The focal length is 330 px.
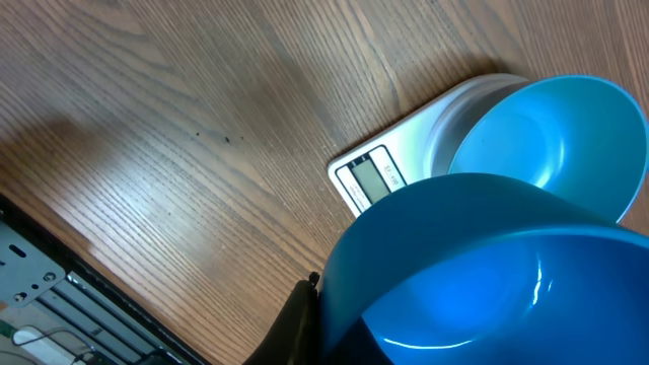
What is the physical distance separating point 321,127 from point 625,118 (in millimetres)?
241

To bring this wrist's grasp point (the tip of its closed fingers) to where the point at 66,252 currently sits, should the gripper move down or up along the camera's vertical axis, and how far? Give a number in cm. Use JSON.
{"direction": "down", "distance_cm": 3.5}

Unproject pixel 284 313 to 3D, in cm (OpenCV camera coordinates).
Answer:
(-0.9, 2.9, 7.4)

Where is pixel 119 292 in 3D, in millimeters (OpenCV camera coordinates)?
(-226, 119, 357)

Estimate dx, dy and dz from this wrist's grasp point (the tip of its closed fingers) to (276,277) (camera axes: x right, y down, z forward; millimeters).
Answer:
(-56, 74, 282)

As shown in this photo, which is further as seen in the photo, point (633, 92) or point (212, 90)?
point (633, 92)

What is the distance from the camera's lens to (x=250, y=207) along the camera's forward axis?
34.1 cm

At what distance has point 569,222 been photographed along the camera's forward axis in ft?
0.214

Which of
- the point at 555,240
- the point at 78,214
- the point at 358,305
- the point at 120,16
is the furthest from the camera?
the point at 78,214

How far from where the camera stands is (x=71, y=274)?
1.072 ft

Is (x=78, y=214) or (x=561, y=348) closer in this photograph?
(x=561, y=348)

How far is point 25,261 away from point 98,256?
0.057 metres

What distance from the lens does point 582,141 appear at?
0.944ft

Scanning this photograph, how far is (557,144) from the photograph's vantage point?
0.304 metres

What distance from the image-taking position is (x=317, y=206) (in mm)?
350

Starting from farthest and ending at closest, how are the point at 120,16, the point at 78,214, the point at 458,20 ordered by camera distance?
the point at 78,214 > the point at 458,20 > the point at 120,16

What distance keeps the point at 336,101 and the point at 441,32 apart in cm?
11.5

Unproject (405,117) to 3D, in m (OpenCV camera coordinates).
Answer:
(0.078, -0.065, 0.325)

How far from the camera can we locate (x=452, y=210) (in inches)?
3.12

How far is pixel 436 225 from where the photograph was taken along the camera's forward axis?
0.251 feet

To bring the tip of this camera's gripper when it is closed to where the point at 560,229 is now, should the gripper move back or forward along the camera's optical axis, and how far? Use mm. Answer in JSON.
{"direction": "back", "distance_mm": 32}

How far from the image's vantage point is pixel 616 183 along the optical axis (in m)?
0.273

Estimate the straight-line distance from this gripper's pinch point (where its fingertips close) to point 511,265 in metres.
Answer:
0.061

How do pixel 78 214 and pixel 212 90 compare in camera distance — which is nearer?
pixel 212 90

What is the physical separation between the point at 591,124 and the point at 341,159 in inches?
8.45

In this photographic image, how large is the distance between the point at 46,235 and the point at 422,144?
0.367 meters

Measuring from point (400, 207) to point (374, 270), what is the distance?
0.93 inches
